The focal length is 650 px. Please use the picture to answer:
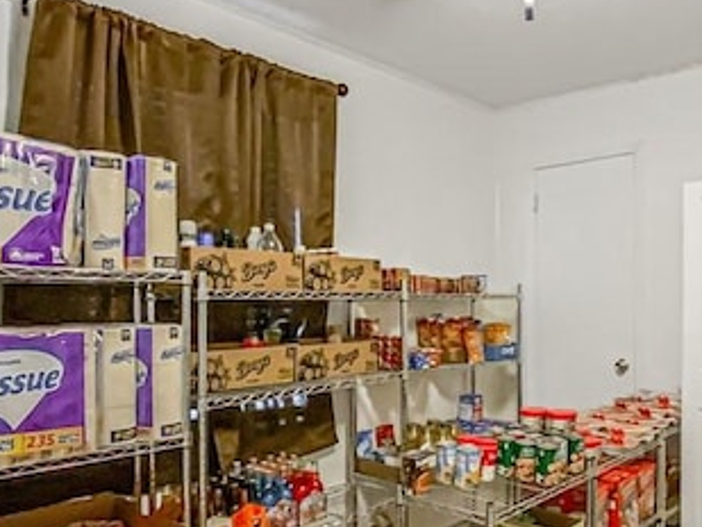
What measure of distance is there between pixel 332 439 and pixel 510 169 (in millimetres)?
1987

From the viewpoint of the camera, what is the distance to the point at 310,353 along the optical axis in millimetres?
2613

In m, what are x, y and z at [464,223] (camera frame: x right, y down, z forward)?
(0.69, -0.23, 3.85)

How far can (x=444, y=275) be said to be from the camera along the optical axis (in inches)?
146

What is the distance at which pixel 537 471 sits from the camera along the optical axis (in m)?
1.99

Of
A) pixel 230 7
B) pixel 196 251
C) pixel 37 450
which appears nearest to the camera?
pixel 37 450

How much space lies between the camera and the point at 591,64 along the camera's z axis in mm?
3215

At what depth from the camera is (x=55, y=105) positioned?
237 centimetres

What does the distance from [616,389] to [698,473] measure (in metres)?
0.84

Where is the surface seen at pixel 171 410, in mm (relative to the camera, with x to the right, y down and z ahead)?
(-536, 471, 2183)

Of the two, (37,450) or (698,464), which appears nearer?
(37,450)

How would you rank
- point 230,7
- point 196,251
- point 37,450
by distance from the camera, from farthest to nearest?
point 230,7 → point 196,251 → point 37,450

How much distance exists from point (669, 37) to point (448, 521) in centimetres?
232

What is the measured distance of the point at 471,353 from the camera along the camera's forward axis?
3232 millimetres

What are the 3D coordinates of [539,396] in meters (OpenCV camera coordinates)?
(1.12, 0.79, 3.69)

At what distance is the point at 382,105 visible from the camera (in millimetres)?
3479

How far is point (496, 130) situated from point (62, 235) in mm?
2708

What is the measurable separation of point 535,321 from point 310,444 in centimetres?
160

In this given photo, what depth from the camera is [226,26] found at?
2907 millimetres

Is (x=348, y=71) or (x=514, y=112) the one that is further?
(x=514, y=112)

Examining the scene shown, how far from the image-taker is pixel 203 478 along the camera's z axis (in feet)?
7.24

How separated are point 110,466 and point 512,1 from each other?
227 centimetres
